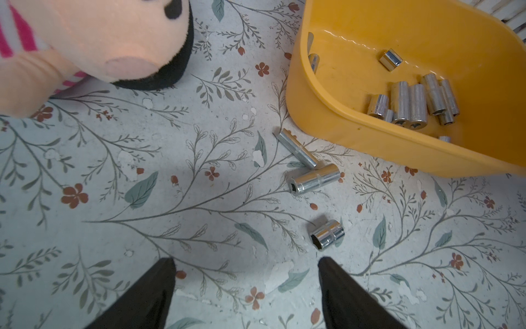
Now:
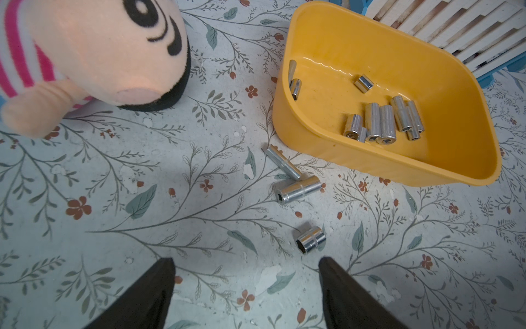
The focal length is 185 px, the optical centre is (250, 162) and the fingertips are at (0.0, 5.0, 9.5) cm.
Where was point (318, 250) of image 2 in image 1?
[335, 246]
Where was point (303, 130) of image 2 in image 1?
[324, 111]
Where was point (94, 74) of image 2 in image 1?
[79, 41]
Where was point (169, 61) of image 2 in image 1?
[167, 26]
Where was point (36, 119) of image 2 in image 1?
[16, 95]
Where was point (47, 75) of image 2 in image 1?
[27, 44]
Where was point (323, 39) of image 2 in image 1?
[345, 8]
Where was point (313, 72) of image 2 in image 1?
[332, 47]
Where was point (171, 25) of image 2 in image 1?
out of view
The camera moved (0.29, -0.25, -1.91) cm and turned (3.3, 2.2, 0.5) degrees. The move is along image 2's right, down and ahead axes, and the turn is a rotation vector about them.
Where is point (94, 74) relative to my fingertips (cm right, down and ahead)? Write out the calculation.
Same point in image 1: (79, 41)
Lens distortion: small
With the camera's turn undone = (79, 41) rotated by (-3.3, -2.2, -0.5) degrees = (71, 53)
Disparity in x = 71 - 94 = -23 px
Pixels from centre = 71 - 250 = -179 px
Depth = (focal length * move right - pixels from centre * move ahead) / disparity = (185 * 0.29 - (-179) * (-1.91)) / (-23) = (53.65 - 341.89) / (-23) = -288.24 / (-23) = 12.5 cm
Right of the camera ~ -10.6 cm
Down from the camera ~ -5.6 cm
From the fingertips = (right, down, depth) - fingertips = (-10.6, -5.6, 12.5) - (0.0, 5.0, 9.5) = (-10.6, -10.6, 3.0) cm
Between the fingers? no
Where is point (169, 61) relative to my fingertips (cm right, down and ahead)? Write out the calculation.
Same point in image 1: (167, 26)
Lens distortion: small
With the camera's turn undone = (167, 26) rotated by (-3.3, -2.2, -0.5) degrees = (161, 40)
Disparity in y = 40 - 61 = -21 px
Pixels from centre = 40 - 162 = -122 px
Depth = (focal length * move down - pixels from centre * move ahead) / disparity = (185 * (-0.25) - (-122) * (-1.91)) / (-21) = (-46.25 - 233.02) / (-21) = -279.27 / (-21) = 13.3 cm
Right of the camera ~ -5.8 cm
Down from the camera ~ -6.8 cm
From the fingertips = (right, down, depth) - fingertips = (-5.8, -6.8, 13.3) - (0.0, 5.0, 9.5) = (-5.8, -11.8, 3.8) cm
Between the fingers? no
